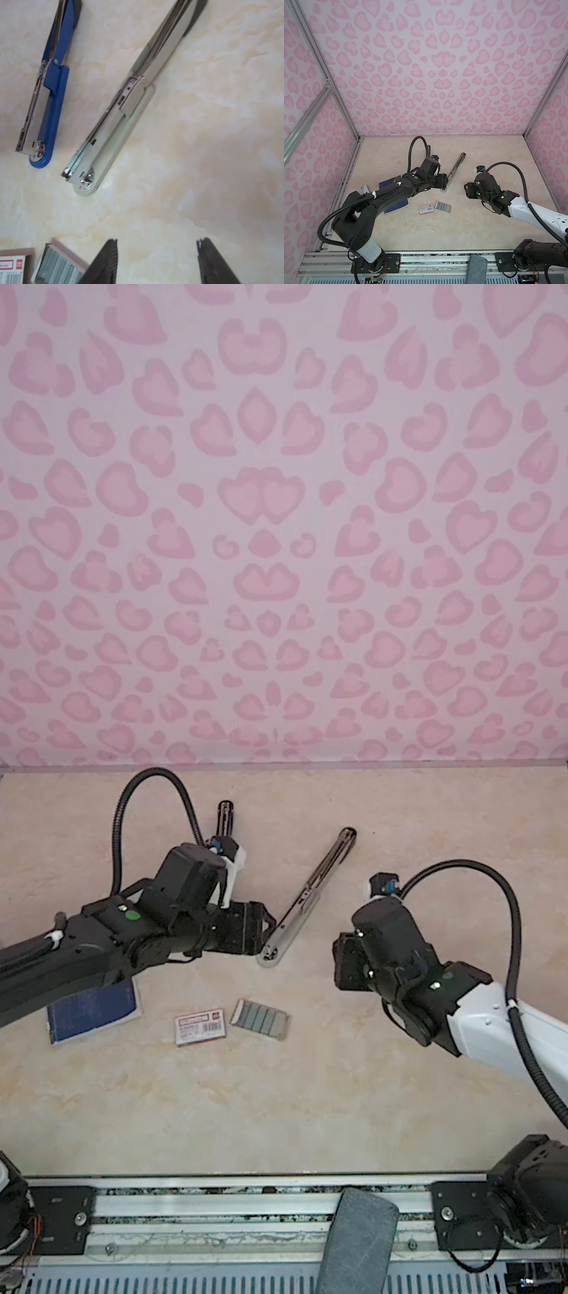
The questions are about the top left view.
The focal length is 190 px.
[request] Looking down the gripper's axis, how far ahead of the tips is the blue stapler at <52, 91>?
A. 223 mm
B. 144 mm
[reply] A
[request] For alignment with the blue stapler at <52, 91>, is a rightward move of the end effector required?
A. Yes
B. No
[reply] B
